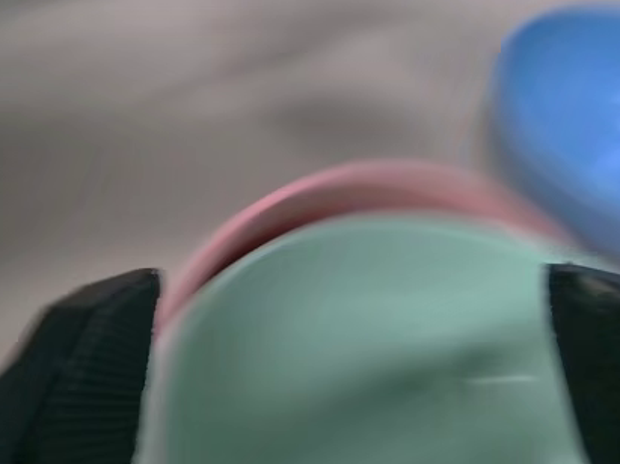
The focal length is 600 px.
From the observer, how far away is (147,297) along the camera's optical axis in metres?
0.093

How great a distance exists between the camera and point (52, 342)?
0.227 feet

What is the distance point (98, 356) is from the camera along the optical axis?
7.2 centimetres

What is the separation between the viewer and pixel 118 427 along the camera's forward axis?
3.05 inches

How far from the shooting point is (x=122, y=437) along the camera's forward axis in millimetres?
79

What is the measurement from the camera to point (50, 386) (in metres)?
0.063

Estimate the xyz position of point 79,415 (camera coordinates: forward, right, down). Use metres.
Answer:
(0.067, -0.026, 0.021)

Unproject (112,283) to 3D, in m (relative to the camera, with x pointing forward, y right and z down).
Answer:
(0.090, -0.030, 0.008)

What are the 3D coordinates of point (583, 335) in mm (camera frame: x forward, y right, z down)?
(88, 40, 15)

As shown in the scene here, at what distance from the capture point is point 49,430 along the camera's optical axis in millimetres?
61

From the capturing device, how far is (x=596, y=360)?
0.084 m

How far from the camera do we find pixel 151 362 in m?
0.094
